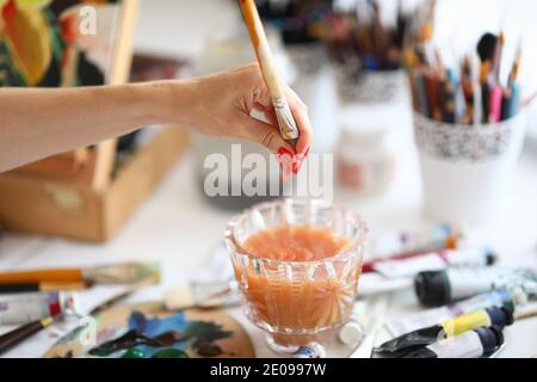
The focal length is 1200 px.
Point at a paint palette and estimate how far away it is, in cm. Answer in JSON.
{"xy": [156, 336], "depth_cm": 79.6}
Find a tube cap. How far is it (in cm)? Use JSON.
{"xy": [432, 288], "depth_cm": 81.5}
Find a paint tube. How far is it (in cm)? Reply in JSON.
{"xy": [446, 330], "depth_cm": 76.7}
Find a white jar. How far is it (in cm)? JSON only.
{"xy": [365, 160], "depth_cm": 96.4}
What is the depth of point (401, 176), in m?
1.014
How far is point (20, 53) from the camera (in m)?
0.908
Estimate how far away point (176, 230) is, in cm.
94.5
